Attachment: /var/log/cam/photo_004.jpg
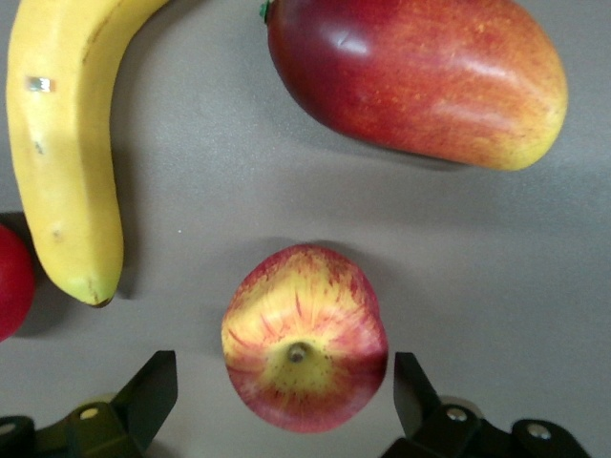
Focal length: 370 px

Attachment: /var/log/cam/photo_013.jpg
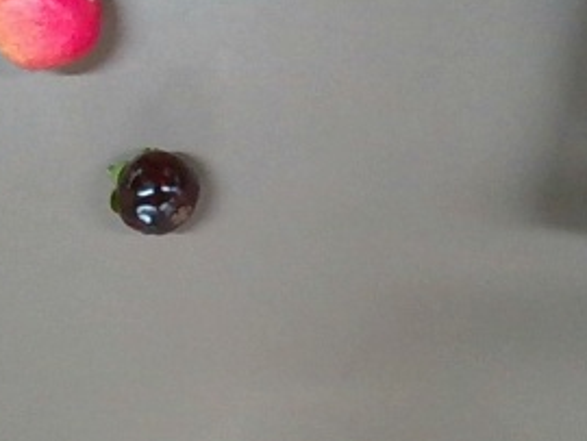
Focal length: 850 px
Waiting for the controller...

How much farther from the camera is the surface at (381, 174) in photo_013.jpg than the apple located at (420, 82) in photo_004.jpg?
0.507 meters
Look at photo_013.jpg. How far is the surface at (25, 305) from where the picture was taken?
0.664 meters
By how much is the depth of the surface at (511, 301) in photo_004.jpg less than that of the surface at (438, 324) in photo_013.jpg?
0.462 meters
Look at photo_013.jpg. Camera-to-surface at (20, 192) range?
0.647 meters
